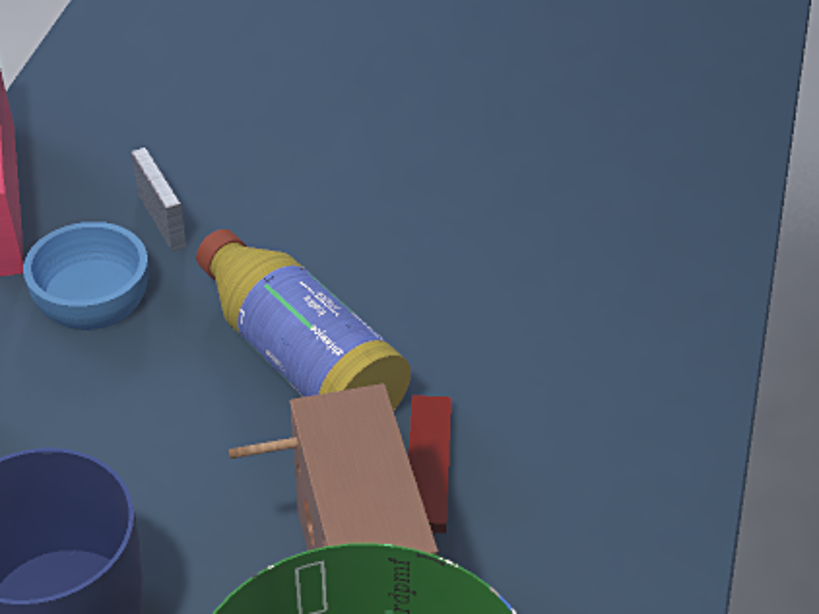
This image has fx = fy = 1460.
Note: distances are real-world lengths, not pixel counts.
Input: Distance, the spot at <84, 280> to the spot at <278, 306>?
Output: 157 millimetres
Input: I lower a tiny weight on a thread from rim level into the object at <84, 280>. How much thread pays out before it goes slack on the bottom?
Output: 24 millimetres
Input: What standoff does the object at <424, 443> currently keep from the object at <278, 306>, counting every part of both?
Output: 6 millimetres
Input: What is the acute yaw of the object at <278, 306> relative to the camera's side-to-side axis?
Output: 51 deg
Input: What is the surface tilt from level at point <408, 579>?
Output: 89 deg
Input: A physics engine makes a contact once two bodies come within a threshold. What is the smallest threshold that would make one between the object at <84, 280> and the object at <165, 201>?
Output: 24 millimetres
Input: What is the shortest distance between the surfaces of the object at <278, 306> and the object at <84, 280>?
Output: 31 millimetres
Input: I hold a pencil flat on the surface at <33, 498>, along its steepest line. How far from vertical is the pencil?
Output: 3 deg
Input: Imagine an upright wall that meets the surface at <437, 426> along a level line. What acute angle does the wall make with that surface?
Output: 90 deg
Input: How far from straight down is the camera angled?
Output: 46 deg
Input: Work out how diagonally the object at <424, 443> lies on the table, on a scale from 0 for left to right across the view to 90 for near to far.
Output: 87 deg
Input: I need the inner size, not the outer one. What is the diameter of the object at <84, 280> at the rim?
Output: 67 millimetres
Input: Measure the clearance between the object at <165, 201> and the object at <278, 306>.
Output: 41 millimetres
